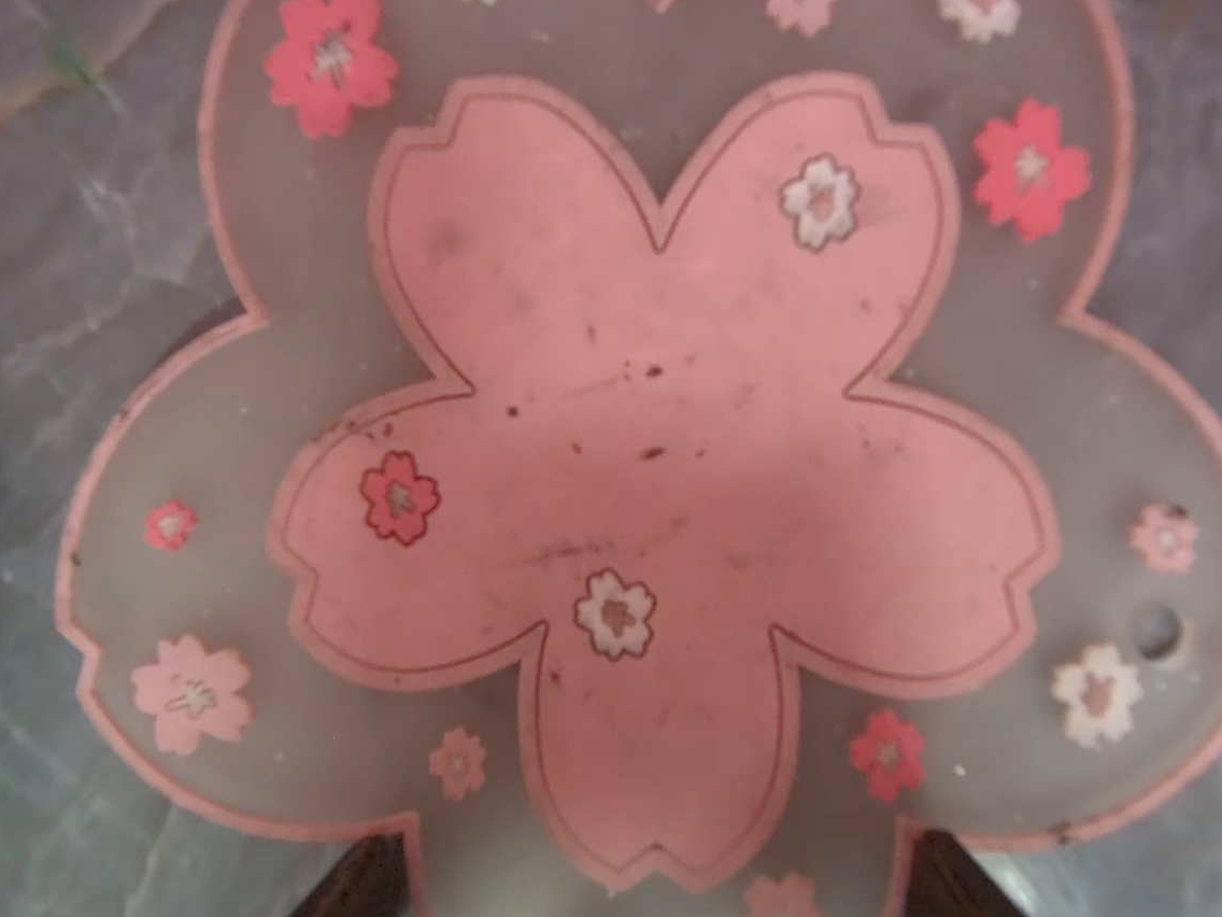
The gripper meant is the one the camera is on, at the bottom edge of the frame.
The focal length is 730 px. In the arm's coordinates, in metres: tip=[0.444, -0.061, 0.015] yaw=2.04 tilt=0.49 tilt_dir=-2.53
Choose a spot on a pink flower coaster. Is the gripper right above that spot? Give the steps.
Pink flower coaster: pixel (658, 469)
Going straight down, the gripper lands at: (632, 875)
Offset right in the picture ≈ 0.003 m
Offset up in the picture ≈ 0.051 m
Picture right, in the arm's axes = (cos(yaw), sin(yaw)) = (cos(2.04), sin(2.04)) = (-0.452, 0.892)
Picture up, in the arm's axes = (-sin(yaw), cos(yaw)) = (-0.892, -0.452)
Move = offset right × picture right + offset up × picture up = 0.003 × (-0.452, 0.892) + 0.051 × (-0.892, -0.452) = (-0.047, -0.020) m
Goal = tip + move = (0.444, -0.061) + (-0.047, -0.020) = (0.397, -0.081) m
Length of the move = √((-0.047)² + (-0.020)²) = 0.051 m
Lined up (within 0.02 m)? 0.051 ≥ 0.02, so no
